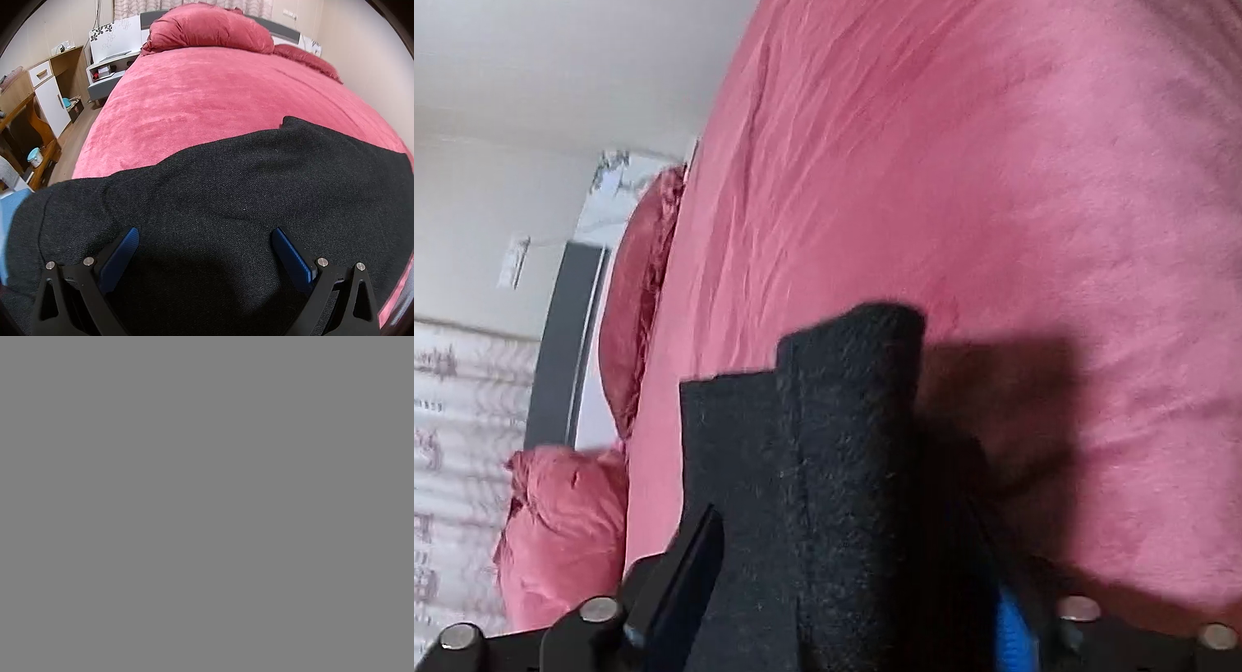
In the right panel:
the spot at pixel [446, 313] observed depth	66 inches
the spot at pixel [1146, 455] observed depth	3 inches
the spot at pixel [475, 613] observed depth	54 inches
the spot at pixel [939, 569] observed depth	4 inches
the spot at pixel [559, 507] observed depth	41 inches
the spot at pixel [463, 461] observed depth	60 inches
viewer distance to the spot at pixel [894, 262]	7 inches
